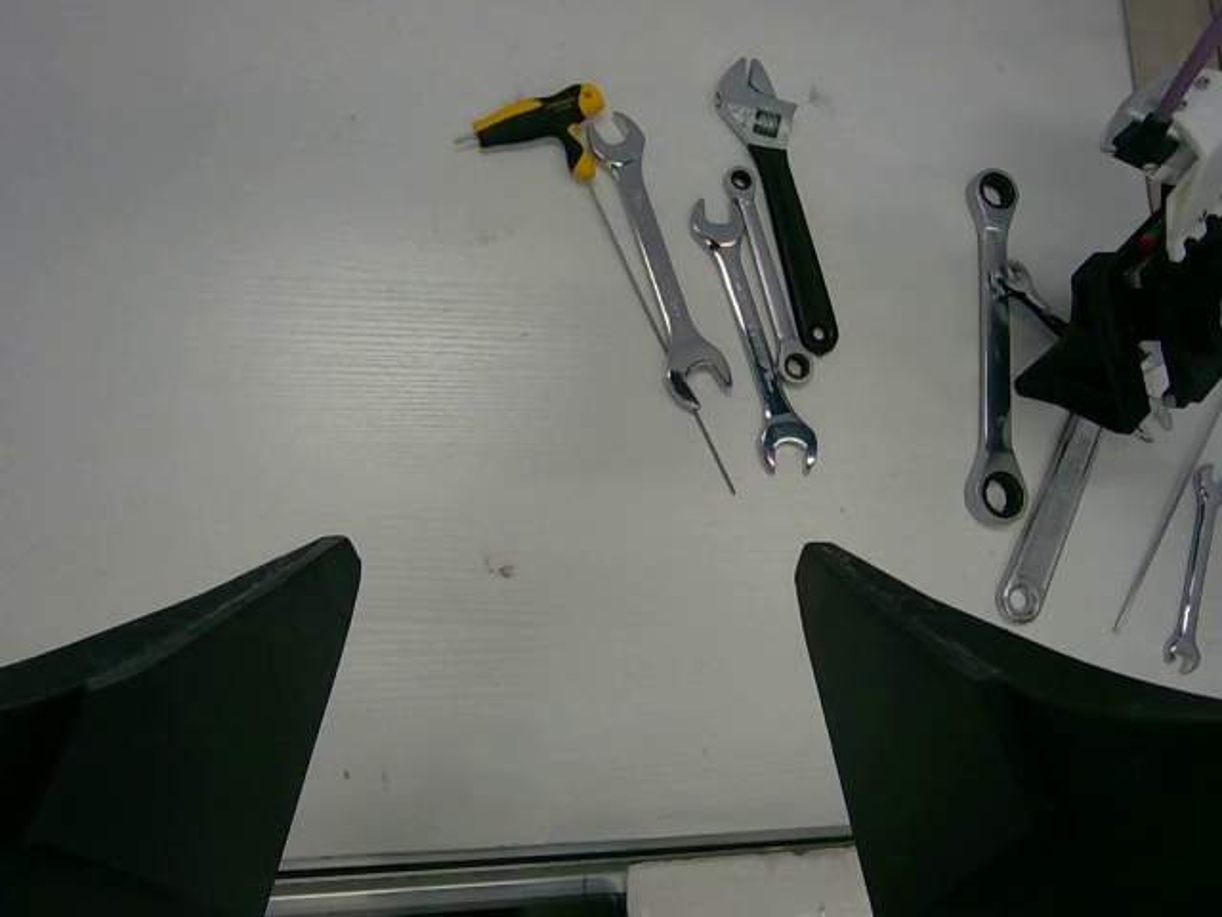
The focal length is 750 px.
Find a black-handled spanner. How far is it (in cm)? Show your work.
Location: (757, 115)
Edge pixels: (739, 61), (838, 332)
Size in the image = √((838 − 739)² + (332 − 61)²) = 289 px
Real size ≈ 17.7 cm
Distance from the camera = focal length × real size ÷ size in the image = 750 × 17.7 ÷ 289 = 45.9 cm
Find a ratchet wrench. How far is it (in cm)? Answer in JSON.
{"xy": [995, 491], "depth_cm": 44.4}
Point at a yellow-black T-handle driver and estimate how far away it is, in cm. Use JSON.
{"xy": [531, 119], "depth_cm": 41.7}
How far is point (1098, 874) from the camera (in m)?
0.065
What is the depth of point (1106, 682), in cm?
7.7
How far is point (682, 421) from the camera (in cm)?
42.0
